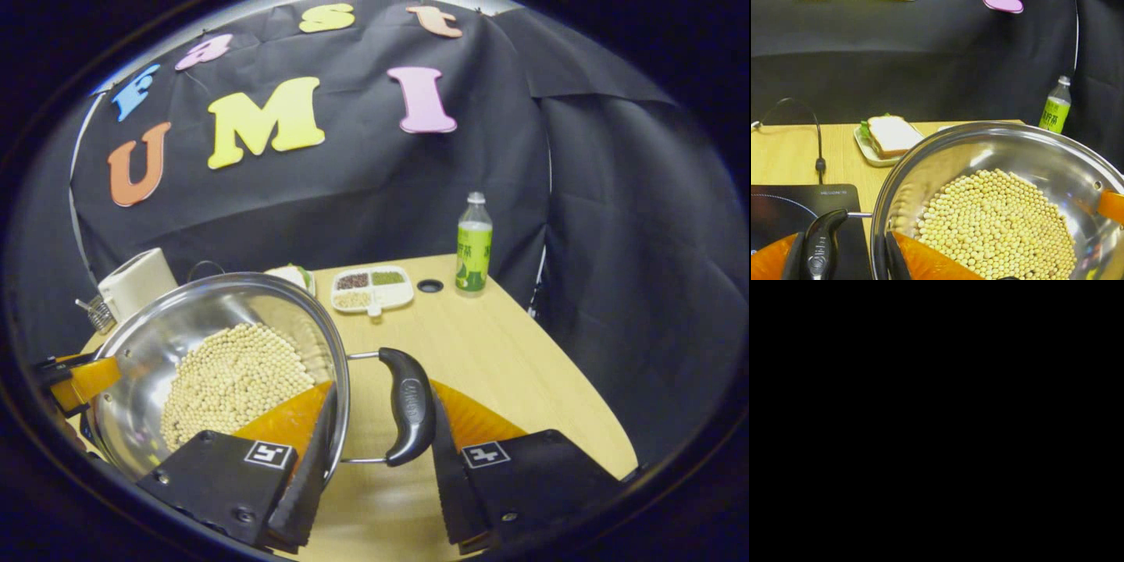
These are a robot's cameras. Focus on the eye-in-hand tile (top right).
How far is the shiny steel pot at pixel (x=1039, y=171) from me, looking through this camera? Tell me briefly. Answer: Approximately 11.0 inches.
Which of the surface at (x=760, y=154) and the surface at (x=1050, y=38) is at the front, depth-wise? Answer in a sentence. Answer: Pretty sure it's the surface at (x=760, y=154).
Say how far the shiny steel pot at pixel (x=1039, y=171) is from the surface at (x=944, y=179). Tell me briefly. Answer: Best guess: 4.9 inches.
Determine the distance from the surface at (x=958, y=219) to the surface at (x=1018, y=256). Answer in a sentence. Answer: They're about 2.8 inches apart.
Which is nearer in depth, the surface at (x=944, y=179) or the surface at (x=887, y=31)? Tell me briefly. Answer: the surface at (x=944, y=179)
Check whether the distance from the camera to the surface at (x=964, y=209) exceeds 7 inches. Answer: Yes
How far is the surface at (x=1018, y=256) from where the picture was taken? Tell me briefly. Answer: Maybe 7.6 inches.
